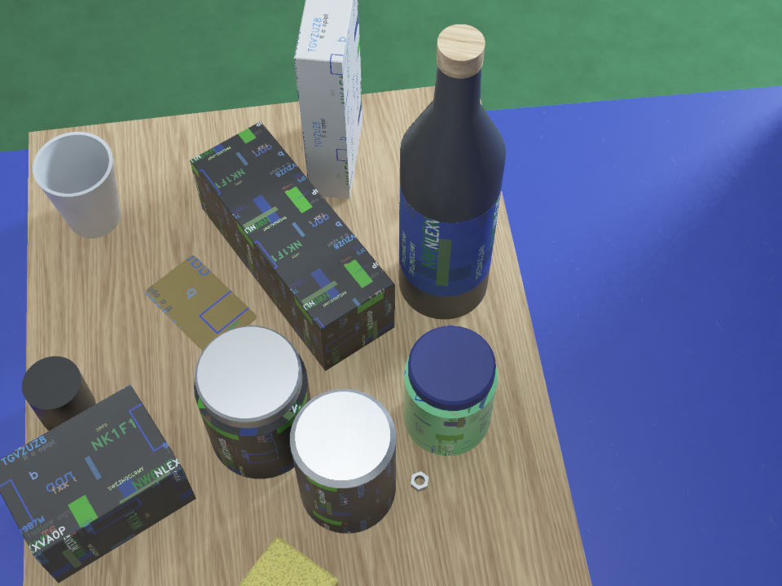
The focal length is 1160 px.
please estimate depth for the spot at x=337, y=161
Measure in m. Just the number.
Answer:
0.982
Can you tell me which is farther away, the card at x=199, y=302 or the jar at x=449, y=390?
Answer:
card
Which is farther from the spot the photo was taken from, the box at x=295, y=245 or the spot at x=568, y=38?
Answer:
spot at x=568, y=38
